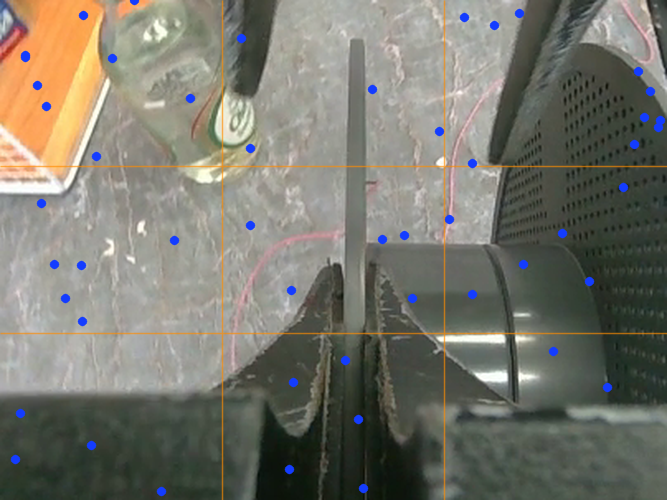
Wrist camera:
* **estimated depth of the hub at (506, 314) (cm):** 16.9
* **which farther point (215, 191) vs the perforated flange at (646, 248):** point (215, 191)
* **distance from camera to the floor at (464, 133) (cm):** 42.0
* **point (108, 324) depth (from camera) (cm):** 41.3
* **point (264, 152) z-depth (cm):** 44.5
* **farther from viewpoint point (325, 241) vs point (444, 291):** point (325, 241)
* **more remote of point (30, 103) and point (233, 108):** point (30, 103)
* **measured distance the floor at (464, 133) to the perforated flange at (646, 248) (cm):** 29.1
